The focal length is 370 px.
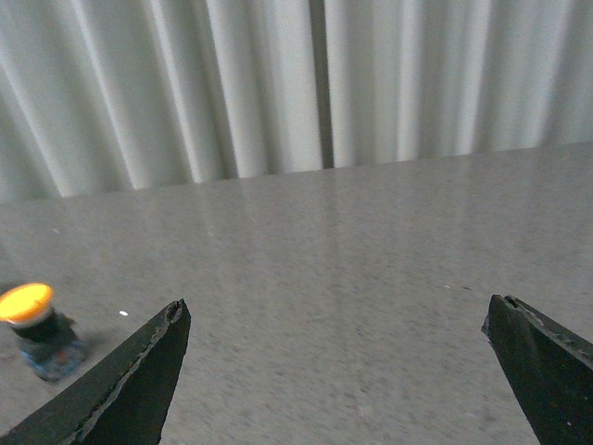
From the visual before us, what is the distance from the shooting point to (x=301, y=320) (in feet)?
1.098

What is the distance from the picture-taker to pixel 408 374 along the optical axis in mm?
278

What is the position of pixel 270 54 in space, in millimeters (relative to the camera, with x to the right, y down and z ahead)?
(-45, -290, 618)

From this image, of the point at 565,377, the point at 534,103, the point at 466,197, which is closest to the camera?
the point at 565,377

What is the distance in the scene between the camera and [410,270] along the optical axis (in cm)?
38.8

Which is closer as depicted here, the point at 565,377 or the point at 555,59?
the point at 565,377

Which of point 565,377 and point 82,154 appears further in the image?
point 82,154

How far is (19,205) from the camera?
618mm

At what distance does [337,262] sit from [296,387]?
6.38 inches

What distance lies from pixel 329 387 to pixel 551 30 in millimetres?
652

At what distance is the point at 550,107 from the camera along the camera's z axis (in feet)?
2.094

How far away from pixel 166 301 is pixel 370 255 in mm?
223

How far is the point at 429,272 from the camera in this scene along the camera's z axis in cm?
38.2

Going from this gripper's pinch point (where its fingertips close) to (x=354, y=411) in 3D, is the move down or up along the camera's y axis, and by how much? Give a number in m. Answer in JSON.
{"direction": "down", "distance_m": 0.106}

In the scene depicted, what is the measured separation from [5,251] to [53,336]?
10.95 inches

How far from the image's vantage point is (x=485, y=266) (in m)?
0.384

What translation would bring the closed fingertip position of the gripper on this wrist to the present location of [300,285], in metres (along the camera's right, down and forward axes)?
(-0.004, 0.037, 0.278)

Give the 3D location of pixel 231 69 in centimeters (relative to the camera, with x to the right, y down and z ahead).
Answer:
(-10.8, -25.9, 60.3)

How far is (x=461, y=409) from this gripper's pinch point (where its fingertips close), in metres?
0.210

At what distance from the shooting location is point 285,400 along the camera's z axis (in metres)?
0.266

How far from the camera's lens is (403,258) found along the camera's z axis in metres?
0.407

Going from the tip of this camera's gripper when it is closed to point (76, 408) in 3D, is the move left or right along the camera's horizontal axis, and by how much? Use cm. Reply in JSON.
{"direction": "left", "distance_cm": 4.5}

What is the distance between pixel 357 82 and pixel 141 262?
0.448 meters

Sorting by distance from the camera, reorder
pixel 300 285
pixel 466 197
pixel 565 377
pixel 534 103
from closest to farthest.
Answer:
pixel 565 377 < pixel 300 285 < pixel 466 197 < pixel 534 103

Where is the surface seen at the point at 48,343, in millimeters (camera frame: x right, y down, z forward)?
(-195, 92, 287)

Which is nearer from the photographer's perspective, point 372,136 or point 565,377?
point 565,377

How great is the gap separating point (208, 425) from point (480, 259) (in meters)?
0.313
